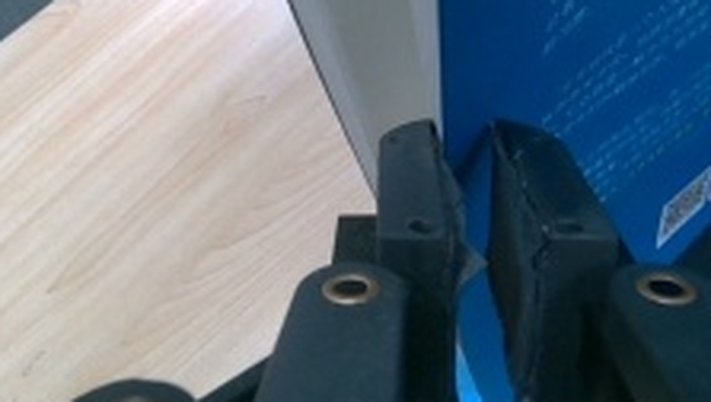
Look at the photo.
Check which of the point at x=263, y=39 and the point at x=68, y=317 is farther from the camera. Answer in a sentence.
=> The farther one is the point at x=263, y=39.
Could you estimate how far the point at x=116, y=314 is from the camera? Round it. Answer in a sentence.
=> It's roughly 37 cm from the lens.
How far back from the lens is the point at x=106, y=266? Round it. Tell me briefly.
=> Maybe 38 cm.
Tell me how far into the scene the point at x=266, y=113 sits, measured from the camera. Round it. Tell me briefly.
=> Maybe 41 cm.
